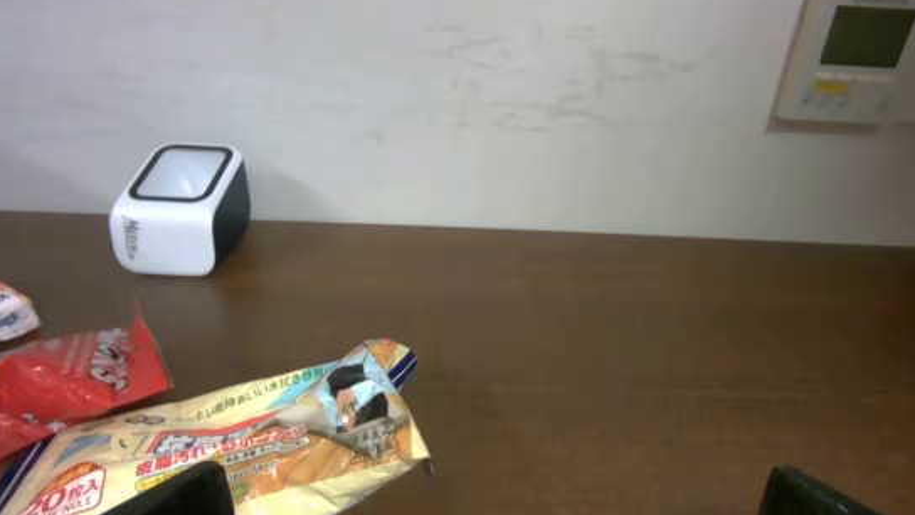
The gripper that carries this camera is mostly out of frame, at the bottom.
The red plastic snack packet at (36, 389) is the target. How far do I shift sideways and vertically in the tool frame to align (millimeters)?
Left: 245 millimeters / down: 96 millimeters
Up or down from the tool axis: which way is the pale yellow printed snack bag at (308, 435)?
Down
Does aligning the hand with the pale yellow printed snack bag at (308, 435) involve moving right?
No
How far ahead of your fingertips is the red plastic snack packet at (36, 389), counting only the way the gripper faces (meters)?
Approx. 0.167 meters
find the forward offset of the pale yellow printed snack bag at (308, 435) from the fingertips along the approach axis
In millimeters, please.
Approx. 140 millimeters
